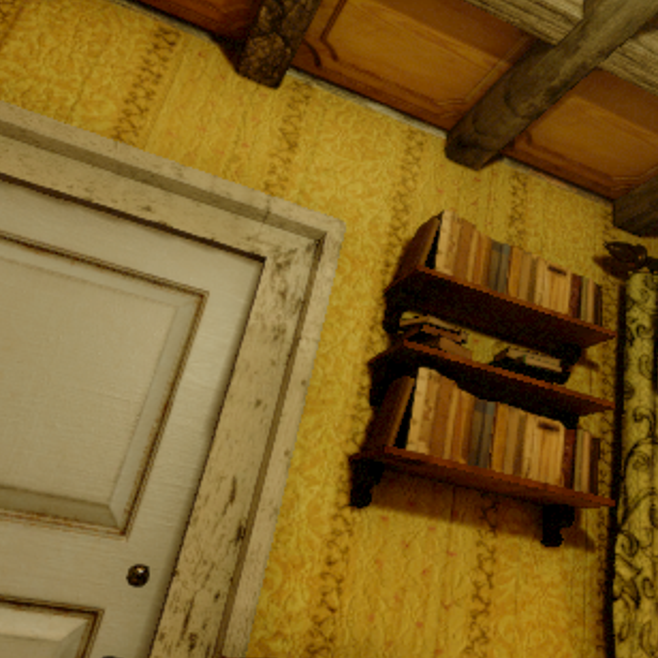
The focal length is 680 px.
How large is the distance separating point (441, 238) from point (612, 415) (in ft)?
3.27

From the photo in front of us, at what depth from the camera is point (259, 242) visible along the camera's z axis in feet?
7.45

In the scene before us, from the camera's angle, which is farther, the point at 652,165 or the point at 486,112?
the point at 652,165

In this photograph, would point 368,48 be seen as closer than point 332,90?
Yes

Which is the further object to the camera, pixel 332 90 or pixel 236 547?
pixel 332 90

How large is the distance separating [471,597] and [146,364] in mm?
1201

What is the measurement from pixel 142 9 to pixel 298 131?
672mm

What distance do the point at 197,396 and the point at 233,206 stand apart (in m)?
0.59

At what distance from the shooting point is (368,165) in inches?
97.4

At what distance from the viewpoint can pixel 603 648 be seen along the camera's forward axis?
2.32m

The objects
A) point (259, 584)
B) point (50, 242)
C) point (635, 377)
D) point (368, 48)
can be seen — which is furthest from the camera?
point (635, 377)

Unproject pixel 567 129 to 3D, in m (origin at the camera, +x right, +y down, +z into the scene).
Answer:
(0.91, -0.76, 2.44)

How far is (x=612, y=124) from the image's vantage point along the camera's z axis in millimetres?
2351

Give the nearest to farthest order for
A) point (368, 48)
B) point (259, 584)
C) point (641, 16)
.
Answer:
point (641, 16) < point (259, 584) < point (368, 48)

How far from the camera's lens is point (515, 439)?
213 centimetres

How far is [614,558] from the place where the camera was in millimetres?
2408

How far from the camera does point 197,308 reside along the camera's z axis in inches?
88.0

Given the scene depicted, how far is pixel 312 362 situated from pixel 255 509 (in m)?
0.43

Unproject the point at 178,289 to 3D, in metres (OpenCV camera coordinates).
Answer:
(-0.45, -0.14, 2.23)

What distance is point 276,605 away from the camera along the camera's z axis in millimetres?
2051

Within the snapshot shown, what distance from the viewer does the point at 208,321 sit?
222 cm

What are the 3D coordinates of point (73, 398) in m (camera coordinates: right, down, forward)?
(-0.68, 0.17, 2.06)

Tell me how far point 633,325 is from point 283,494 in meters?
1.42
